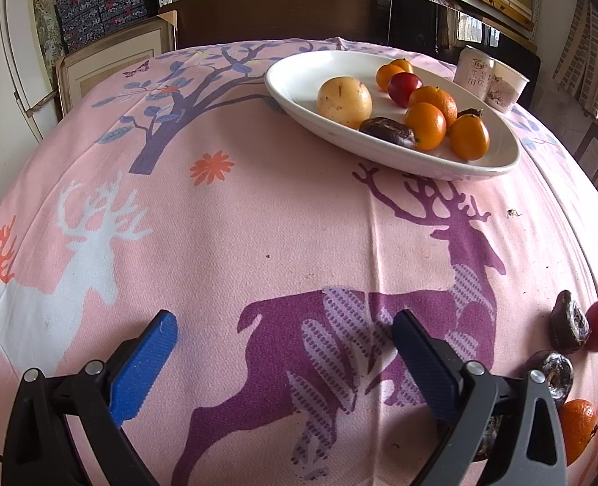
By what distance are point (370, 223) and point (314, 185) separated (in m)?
0.043

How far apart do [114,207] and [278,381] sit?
15.4 cm

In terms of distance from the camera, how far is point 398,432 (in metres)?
0.085

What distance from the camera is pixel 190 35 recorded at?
0.740m

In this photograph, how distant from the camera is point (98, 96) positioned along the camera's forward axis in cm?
27.6

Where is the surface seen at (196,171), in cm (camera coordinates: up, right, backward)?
(5.0, -7.2, -16.8)

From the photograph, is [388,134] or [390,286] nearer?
[390,286]

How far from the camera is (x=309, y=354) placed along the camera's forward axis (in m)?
0.106

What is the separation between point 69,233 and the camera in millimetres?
129

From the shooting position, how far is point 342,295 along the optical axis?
123 mm

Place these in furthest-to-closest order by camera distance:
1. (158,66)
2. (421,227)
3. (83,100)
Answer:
1. (158,66)
2. (83,100)
3. (421,227)

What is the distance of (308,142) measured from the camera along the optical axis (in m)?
0.189

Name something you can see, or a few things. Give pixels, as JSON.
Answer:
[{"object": "white oval dish", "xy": [477, 166]}]

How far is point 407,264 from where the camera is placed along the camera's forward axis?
0.438 ft

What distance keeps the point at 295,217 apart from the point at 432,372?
106 millimetres

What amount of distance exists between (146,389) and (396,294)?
0.394 ft

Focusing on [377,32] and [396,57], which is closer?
[396,57]

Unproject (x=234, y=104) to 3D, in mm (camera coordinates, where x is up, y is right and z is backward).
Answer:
(137, -62, -225)
